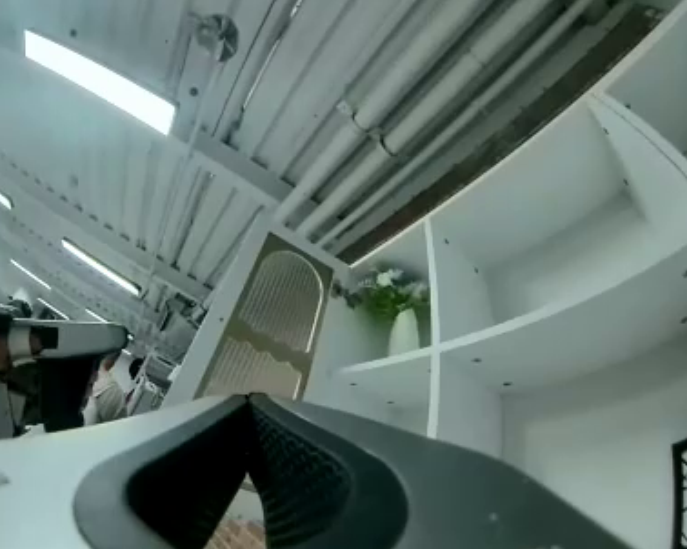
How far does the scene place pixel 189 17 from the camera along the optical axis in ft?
3.075

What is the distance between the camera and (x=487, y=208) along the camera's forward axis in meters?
0.592

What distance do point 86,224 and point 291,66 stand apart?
2.878m

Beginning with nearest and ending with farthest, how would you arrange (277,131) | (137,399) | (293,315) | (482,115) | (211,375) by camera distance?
(211,375) → (293,315) → (482,115) → (277,131) → (137,399)

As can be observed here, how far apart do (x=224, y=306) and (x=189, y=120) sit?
154.4 centimetres

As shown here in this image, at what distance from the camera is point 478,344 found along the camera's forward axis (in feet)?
1.322

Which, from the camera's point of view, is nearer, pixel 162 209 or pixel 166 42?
pixel 166 42

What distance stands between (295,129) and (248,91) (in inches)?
13.87

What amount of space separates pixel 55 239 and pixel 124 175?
7.781 ft

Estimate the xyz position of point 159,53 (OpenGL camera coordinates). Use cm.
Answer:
(-95.3, 130.0, -105.8)

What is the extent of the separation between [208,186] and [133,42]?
1122 mm

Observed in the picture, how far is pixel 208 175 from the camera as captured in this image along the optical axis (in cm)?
175.9

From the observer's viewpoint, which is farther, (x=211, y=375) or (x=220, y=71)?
(x=220, y=71)

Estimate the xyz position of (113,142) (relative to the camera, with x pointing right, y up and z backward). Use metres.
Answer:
(-1.739, 1.081, -1.518)

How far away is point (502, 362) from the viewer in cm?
43.1

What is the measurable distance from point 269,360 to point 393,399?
0.312 metres

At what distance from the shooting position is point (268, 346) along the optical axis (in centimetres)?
54.9

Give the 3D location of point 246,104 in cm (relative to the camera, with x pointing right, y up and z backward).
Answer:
(-50.9, 99.9, -136.5)

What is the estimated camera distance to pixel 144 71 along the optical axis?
1126mm

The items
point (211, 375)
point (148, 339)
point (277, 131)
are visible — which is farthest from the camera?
point (148, 339)

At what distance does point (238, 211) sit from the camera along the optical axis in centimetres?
201.7

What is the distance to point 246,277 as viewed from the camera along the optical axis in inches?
22.99

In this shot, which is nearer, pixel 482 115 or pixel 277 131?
pixel 482 115
